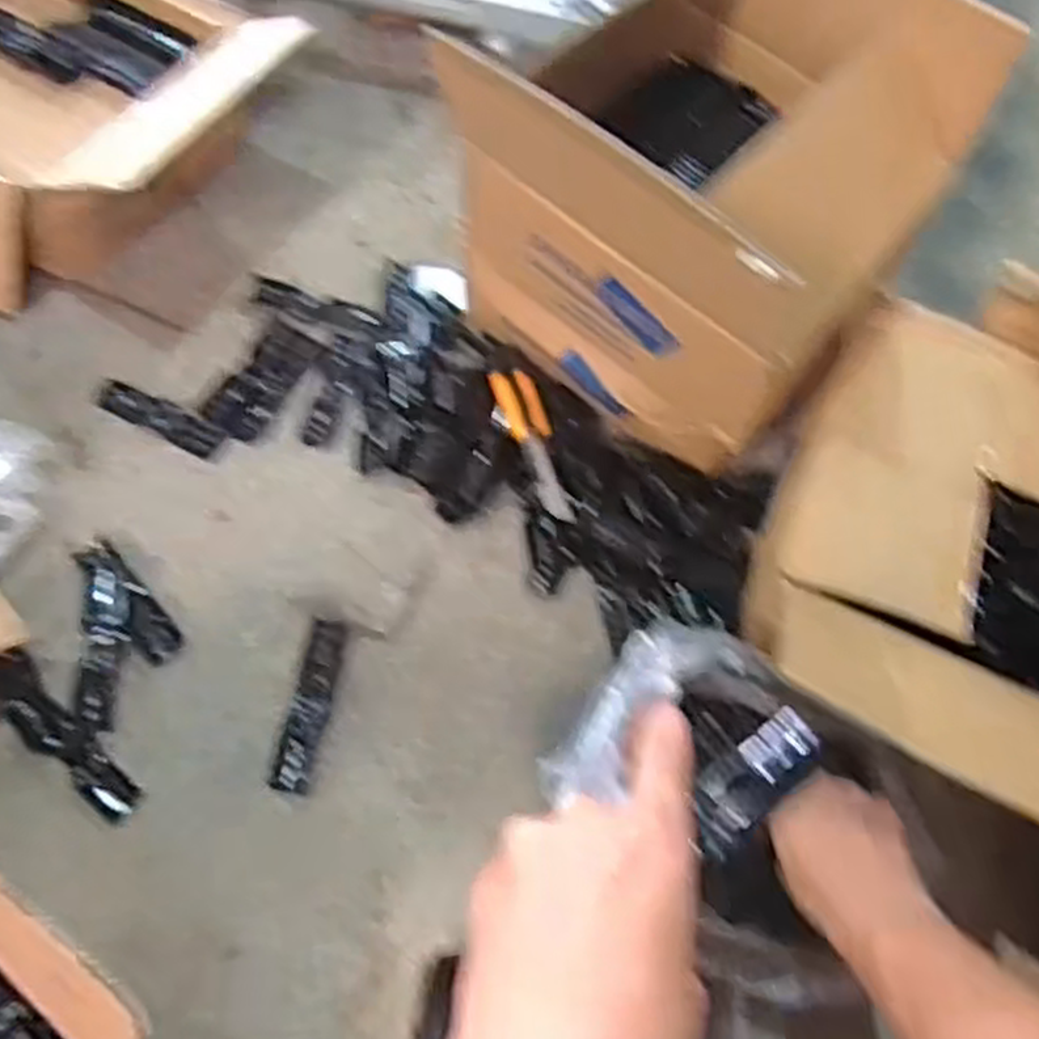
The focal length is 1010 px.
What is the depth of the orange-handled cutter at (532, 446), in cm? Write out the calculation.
Edges: (503, 373), (562, 522)
Real size across the view ~ 14.3 cm
Size in the image = sqrt((562 - 503)**2 + (522 - 373)**2) = 160 px
Depth = focal length * real size / size in the image = 1010 * 14.3 / 160 = 90.3 cm
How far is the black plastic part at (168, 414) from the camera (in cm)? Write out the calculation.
Edges: (98, 387), (221, 448)
Real size across the view ~ 12.6 cm
Size in the image = sqrt((221 - 98)**2 + (448 - 387)**2) = 137 px
Depth = focal length * real size / size in the image = 1010 * 12.6 / 137 = 92.9 cm
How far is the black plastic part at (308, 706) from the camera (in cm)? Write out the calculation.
Edges: (336, 618), (285, 795)
Real size across the view ~ 14.5 cm
Size in the image = sqrt((336 - 285)**2 + (795 - 618)**2) = 184 px
Depth = focal length * real size / size in the image = 1010 * 14.5 / 184 = 79.6 cm
